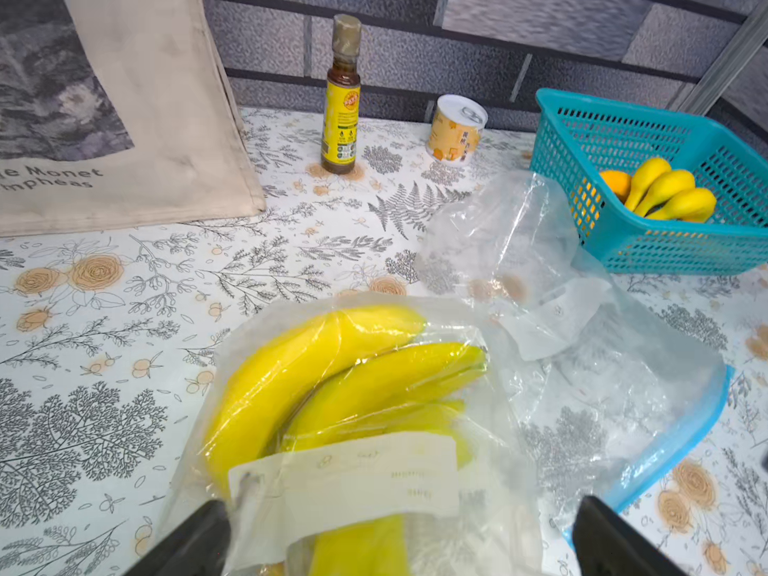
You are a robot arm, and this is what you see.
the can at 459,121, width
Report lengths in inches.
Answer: About 2.7 inches.
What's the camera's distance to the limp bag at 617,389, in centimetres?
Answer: About 36.2 centimetres.
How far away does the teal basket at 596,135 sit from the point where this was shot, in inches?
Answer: About 21.3 inches.
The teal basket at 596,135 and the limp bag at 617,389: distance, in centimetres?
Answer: About 38.1 centimetres.
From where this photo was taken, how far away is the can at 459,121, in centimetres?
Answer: About 48.1 centimetres.
